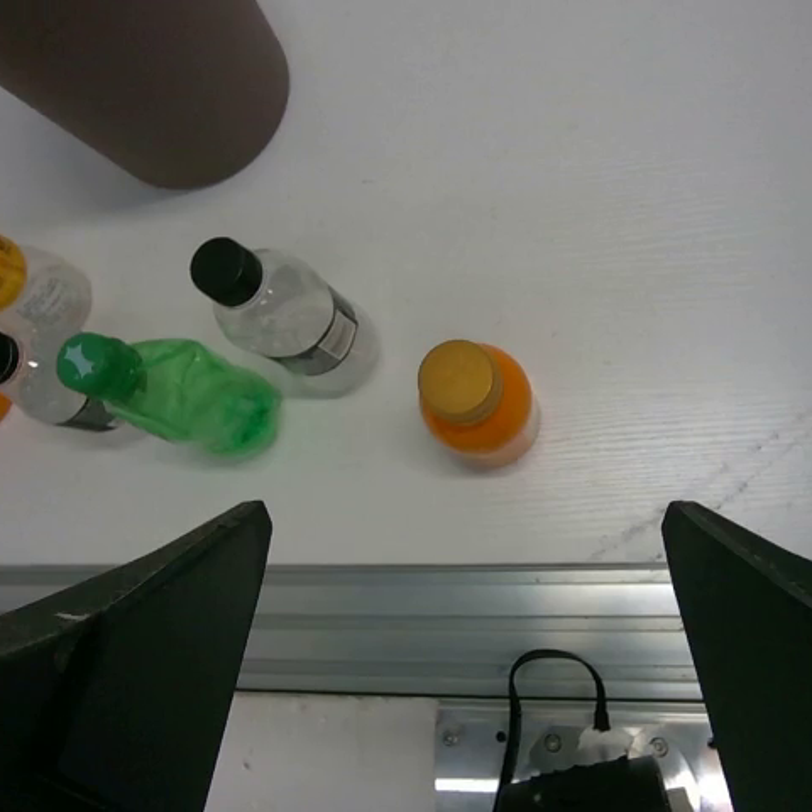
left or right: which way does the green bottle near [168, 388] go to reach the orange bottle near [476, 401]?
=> Right
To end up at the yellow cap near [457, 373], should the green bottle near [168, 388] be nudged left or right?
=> Right
